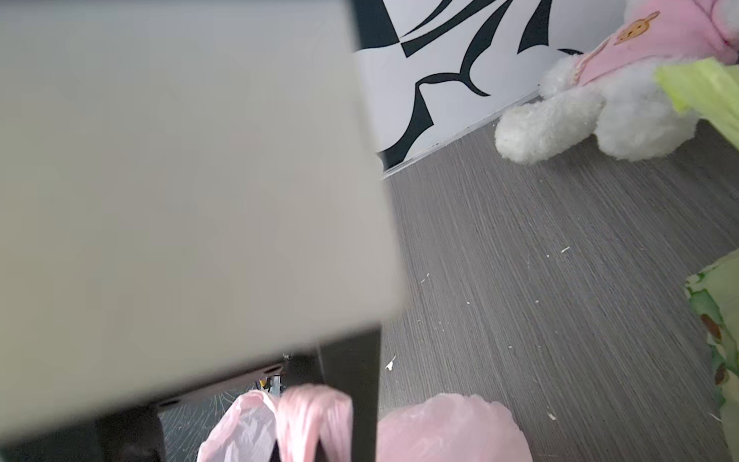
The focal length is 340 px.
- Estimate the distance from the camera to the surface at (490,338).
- 42.1cm.
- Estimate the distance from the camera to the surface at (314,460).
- 7.3cm.
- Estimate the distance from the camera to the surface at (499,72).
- 61.7cm.
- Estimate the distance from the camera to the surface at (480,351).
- 41.8cm.
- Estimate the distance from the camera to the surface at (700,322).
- 35.6cm.
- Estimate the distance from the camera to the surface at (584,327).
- 38.9cm.
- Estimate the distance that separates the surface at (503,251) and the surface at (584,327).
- 11.9cm.
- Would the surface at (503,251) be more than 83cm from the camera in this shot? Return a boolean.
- False
